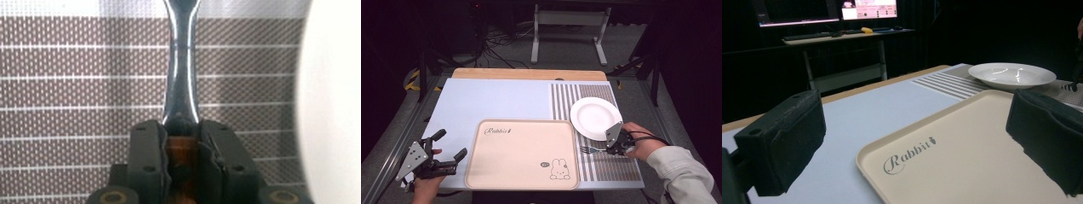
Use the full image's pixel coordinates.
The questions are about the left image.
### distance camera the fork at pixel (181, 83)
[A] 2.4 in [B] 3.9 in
B

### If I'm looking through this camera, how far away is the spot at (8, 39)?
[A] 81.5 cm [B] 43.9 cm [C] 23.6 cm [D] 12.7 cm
D

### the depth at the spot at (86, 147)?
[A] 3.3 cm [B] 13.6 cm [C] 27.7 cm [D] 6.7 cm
B

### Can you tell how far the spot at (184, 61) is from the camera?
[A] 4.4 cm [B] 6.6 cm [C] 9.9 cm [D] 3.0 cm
C

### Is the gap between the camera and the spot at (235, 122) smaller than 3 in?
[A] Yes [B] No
B

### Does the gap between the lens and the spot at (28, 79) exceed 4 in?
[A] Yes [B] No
A

